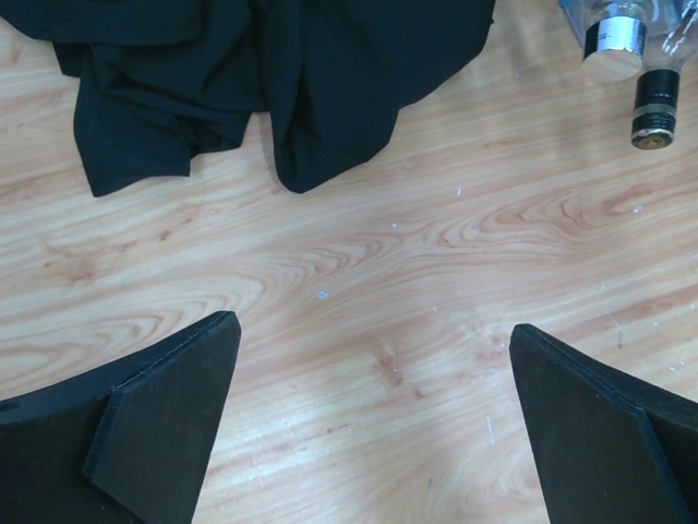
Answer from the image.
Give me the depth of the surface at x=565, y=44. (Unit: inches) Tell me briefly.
Measured from the camera, the surface at x=565, y=44 is 17.0 in away.

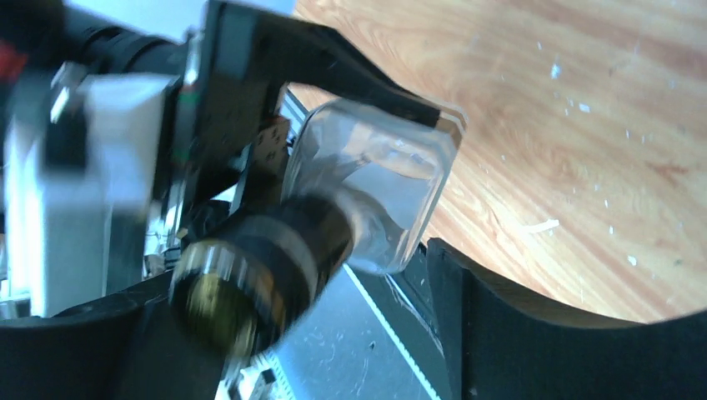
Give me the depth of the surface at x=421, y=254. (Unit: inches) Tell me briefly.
Measured from the camera, the surface at x=421, y=254 is 17.2 in away.

